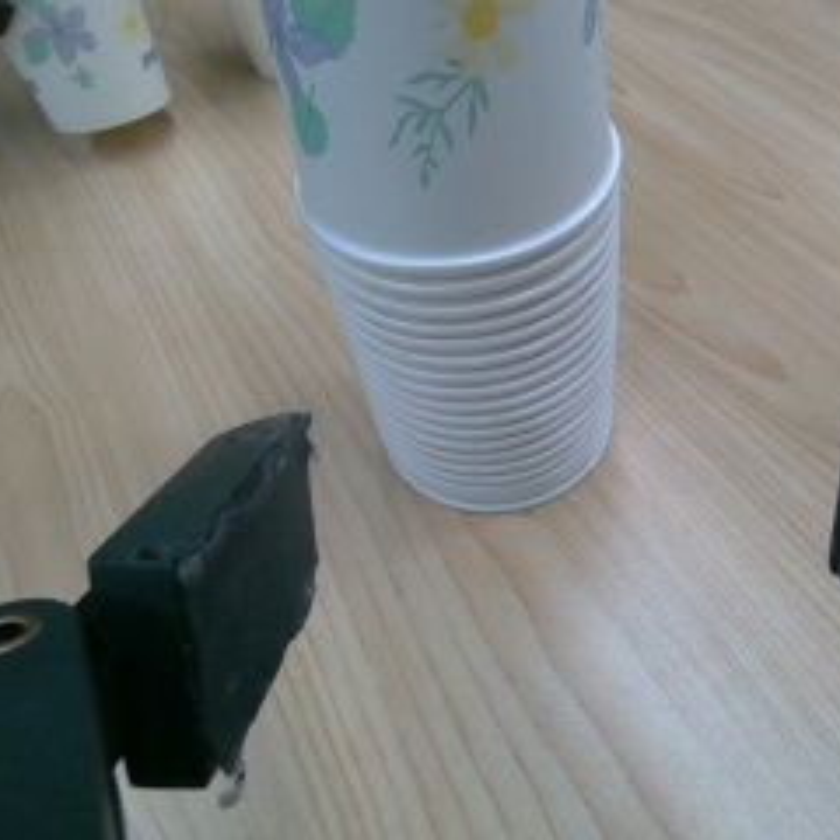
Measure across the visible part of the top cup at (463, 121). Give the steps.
True span ≈ 5.8 cm
Endpoints: (296, 136), (606, 109)
Span in the image = √((606 − 296)² + (136 − 109)²) = 311 px
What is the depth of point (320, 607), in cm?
20.8
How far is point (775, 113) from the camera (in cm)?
32.9
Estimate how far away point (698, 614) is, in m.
0.198
